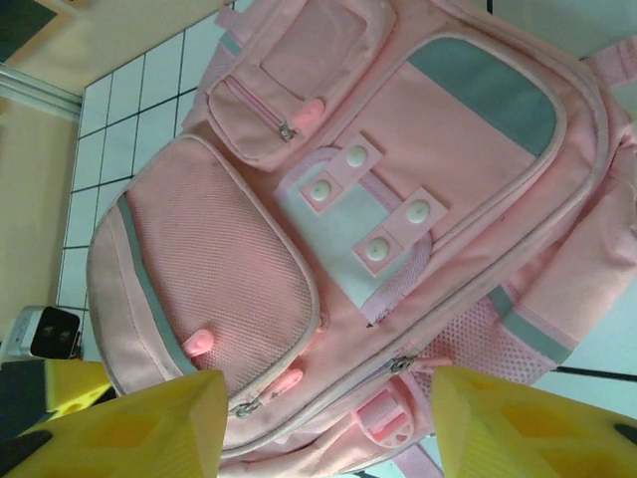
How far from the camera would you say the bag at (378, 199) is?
The bag at (378, 199) lies at roughly 9.8 inches from the camera.
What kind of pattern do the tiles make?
A grid with dark lines
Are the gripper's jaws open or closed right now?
The gripper is open, with a wide gap between its two jaws.
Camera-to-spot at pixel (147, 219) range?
Relative to the camera, the spot at pixel (147, 219) sits at a depth of 12.3 inches.
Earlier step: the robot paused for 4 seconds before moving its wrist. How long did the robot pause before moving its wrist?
It paused for 4 seconds.
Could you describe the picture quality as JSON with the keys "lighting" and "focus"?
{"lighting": "bright enough to see clearly", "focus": "slightly soft"}
